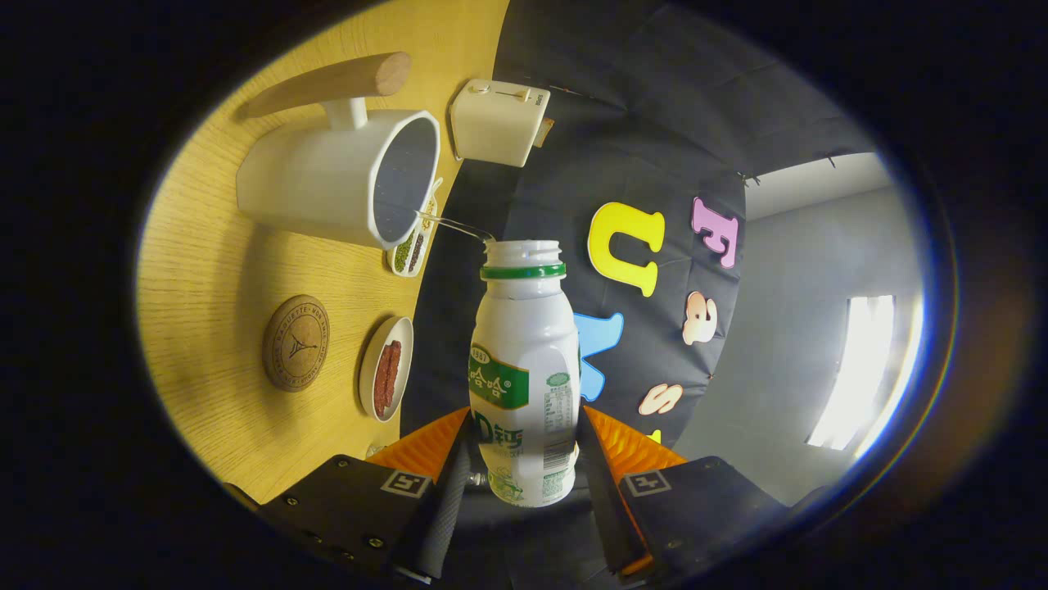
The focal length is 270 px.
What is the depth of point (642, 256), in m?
0.92
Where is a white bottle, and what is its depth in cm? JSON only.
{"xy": [526, 390], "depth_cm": 10.3}
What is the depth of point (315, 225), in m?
0.08
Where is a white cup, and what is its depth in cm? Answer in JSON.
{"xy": [336, 177], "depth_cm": 6.9}
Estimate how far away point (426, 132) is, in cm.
10.9
